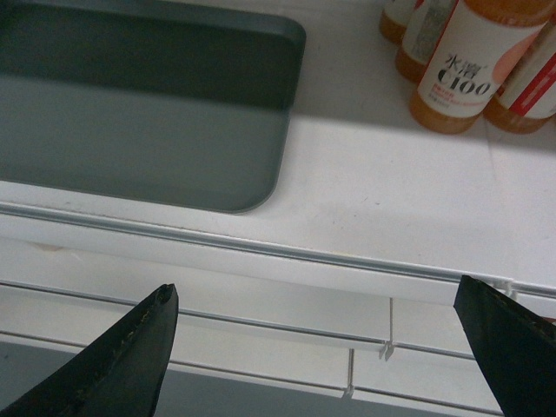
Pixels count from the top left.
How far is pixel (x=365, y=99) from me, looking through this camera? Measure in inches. 12.8 in
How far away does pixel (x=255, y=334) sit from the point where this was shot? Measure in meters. 0.511 m
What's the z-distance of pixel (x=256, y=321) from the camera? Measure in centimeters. 49.0 cm
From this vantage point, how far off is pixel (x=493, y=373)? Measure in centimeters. 8.6 cm
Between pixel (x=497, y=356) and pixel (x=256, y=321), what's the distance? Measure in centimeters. 43.1 cm
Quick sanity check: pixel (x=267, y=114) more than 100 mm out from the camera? yes
